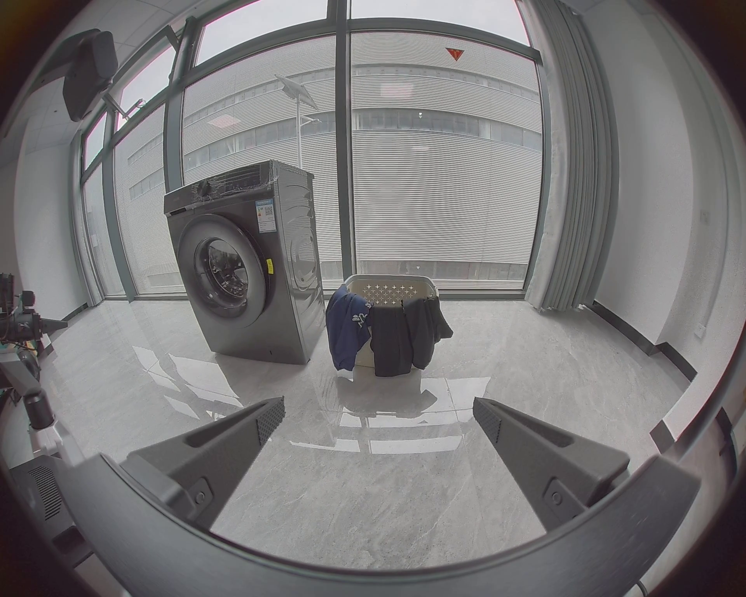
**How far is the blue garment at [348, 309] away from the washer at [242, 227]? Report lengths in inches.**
18.9 inches

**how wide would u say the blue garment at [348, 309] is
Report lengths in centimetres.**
15.7 centimetres

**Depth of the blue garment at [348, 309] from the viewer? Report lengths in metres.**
0.714 metres

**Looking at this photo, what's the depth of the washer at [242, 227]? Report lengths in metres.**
0.608 metres

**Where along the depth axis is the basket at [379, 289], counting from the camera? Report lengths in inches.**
38.2 inches

